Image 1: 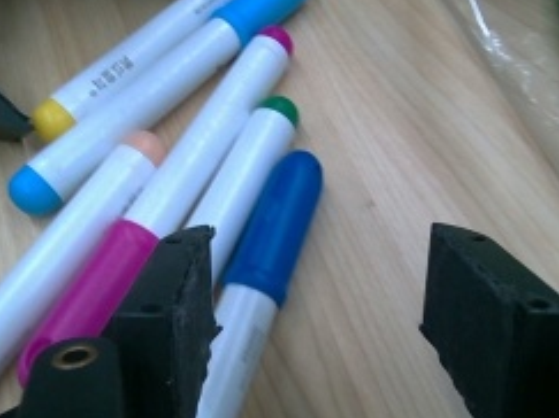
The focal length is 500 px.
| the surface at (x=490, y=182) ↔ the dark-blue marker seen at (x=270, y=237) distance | 77 mm. |
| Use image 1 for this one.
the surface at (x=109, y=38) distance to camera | 189 mm. |
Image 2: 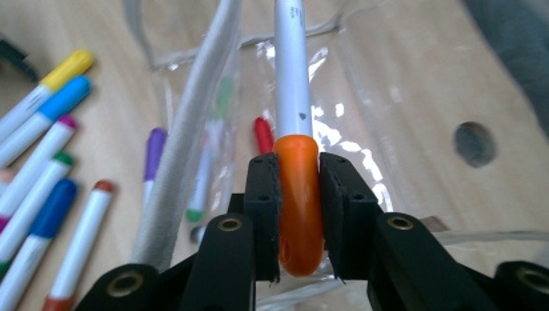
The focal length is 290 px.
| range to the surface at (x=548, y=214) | 296 mm. |
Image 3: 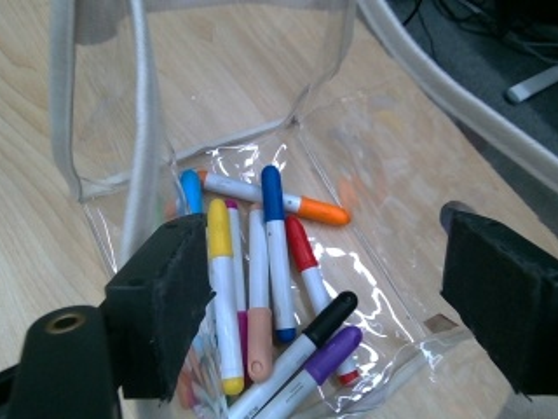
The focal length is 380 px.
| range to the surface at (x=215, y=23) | 400 mm. |
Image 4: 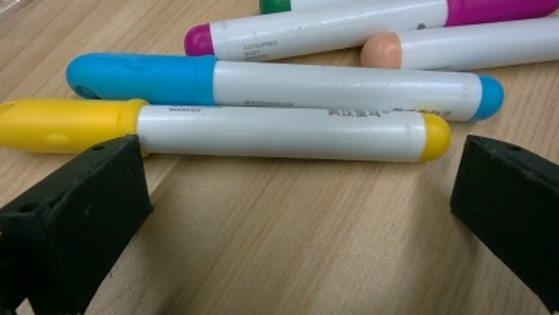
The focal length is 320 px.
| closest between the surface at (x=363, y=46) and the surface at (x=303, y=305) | The surface at (x=303, y=305). |
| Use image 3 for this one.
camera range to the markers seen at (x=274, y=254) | 283 mm. |
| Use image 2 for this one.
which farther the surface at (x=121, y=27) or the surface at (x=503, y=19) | The surface at (x=503, y=19). |
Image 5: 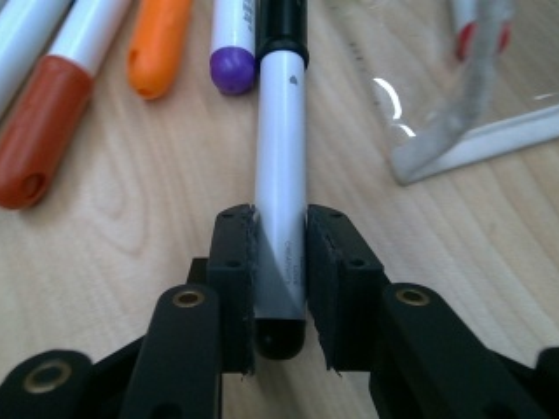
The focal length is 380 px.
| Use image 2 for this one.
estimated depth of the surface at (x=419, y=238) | 63 mm. |
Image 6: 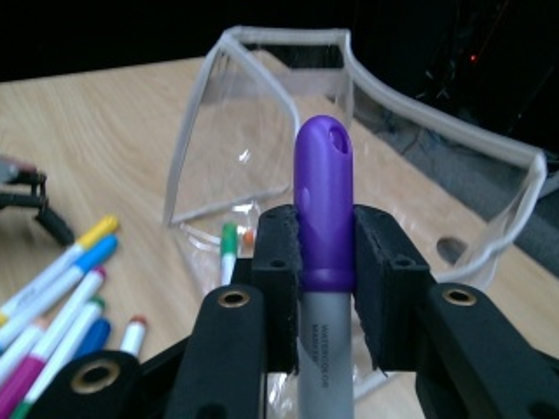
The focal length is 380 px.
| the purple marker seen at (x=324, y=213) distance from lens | 109 mm. |
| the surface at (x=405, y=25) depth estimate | 1530 mm. |
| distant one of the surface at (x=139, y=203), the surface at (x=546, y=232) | The surface at (x=546, y=232). |
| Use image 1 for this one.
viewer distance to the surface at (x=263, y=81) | 163 mm. |
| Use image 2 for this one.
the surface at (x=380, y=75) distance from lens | 308 mm. |
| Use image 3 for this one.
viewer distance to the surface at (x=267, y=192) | 298 mm. |
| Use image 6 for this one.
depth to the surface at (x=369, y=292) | 88 mm. |
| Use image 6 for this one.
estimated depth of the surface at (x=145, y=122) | 537 mm. |
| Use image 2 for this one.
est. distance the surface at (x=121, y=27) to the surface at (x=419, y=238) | 318 mm. |
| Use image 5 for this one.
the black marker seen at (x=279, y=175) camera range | 94 mm. |
